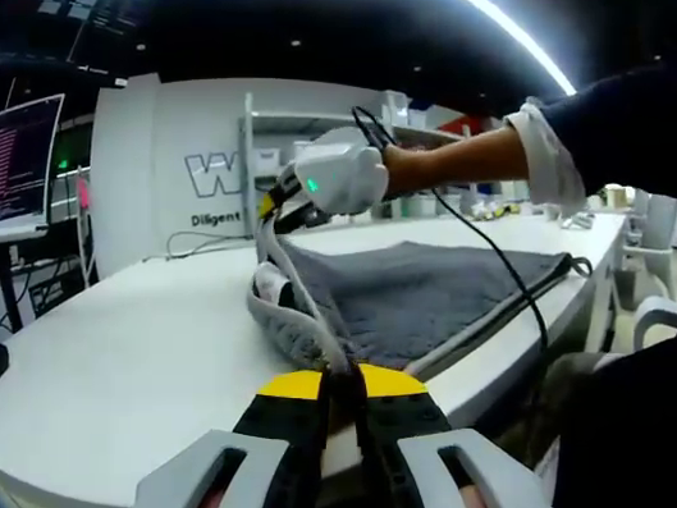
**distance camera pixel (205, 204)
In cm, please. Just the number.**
254.5

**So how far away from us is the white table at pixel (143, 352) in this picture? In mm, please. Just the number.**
162

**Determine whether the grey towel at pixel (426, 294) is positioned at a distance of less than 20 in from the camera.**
Yes.

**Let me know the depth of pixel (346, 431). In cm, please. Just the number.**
9.5

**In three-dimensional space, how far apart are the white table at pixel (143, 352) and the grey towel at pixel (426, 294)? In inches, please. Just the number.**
9.8

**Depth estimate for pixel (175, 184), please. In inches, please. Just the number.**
92.9

